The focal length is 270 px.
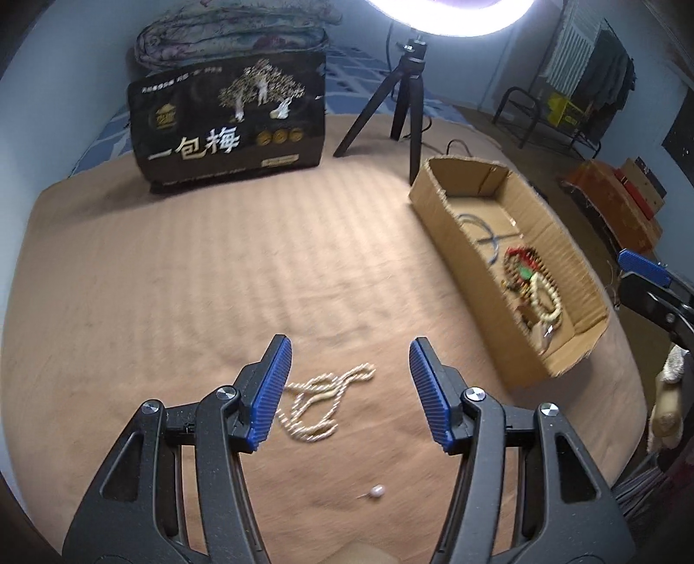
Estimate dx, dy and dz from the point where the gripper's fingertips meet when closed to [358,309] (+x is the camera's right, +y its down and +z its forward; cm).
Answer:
(1.0, -0.4, 10.1)

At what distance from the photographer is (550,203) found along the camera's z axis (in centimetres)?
108.3

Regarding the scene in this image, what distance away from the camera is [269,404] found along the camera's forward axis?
8.3 centimetres

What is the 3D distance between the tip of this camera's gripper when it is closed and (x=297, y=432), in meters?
0.10

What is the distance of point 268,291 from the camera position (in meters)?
0.23

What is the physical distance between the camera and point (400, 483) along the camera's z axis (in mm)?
154

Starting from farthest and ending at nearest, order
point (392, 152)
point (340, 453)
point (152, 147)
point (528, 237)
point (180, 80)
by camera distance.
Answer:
point (392, 152), point (528, 237), point (152, 147), point (180, 80), point (340, 453)

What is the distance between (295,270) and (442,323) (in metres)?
0.14

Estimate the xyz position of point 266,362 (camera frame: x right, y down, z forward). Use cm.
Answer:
(-3.1, 3.4, 9.5)

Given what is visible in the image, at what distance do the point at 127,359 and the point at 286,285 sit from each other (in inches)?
6.61

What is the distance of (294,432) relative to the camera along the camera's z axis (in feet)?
0.55

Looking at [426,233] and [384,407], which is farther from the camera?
[426,233]

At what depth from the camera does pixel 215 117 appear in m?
0.23

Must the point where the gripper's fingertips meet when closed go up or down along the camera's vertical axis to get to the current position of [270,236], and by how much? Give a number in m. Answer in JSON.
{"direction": "up", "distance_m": 0.073}

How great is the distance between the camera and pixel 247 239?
0.833 ft

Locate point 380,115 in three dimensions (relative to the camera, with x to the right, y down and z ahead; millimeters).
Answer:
(65, -319, 466)

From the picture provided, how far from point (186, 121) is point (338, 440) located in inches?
13.44

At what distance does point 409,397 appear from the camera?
194 millimetres

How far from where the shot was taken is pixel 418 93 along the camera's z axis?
0.27 m

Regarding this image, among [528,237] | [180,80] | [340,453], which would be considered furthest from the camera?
[528,237]

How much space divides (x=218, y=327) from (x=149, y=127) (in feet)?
0.77

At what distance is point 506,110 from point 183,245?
2.50 meters

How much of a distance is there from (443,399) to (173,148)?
0.33 meters

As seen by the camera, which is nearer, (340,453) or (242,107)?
(340,453)

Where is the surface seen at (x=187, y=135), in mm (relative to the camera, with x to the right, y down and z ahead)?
(-179, -156, 230)

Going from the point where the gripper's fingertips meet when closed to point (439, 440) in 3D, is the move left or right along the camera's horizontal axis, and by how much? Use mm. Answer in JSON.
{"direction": "right", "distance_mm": 29}

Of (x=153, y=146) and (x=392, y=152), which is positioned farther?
(x=392, y=152)
